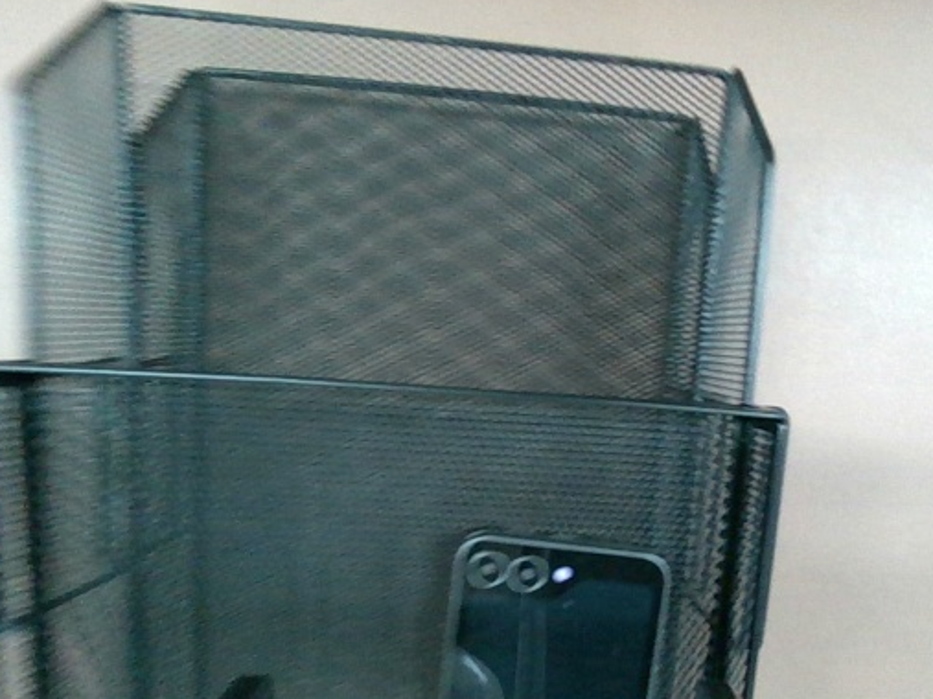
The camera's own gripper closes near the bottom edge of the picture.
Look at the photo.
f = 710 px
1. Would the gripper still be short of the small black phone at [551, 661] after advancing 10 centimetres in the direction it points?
No
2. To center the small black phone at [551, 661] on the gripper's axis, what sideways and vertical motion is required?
Right 1.6 centimetres, then down 2.4 centimetres
